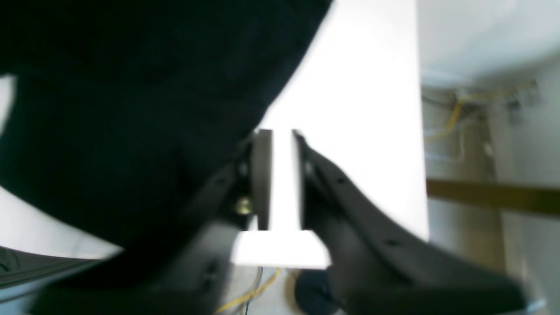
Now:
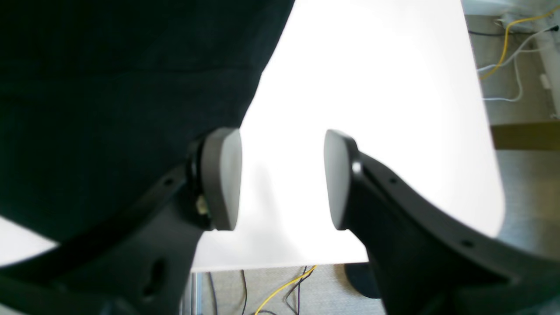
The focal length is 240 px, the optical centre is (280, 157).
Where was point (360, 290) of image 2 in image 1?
[305, 313]
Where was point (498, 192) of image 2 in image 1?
[426, 228]
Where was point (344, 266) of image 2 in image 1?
[294, 288]
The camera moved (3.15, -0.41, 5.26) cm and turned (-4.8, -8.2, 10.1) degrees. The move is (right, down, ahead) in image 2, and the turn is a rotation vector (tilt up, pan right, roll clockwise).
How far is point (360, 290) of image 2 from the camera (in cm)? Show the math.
In image 1: (305, 313)
Lens distortion: small
With the camera's turn undone = (305, 313) rotated by (4.8, 8.2, -10.1) degrees = (363, 281)
Disparity in y = 281 − 290 = -9 px, too small to triangulate
Depth by eye ≈ 85.2 cm
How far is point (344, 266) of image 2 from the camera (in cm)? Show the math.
In image 1: (294, 288)
Lens distortion: small
With the camera's turn undone = (294, 288) rotated by (4.8, 8.2, -10.1) degrees = (348, 259)
Disparity in y = 259 − 266 = -7 px, too small to triangulate
Depth by eye ≈ 89.5 cm
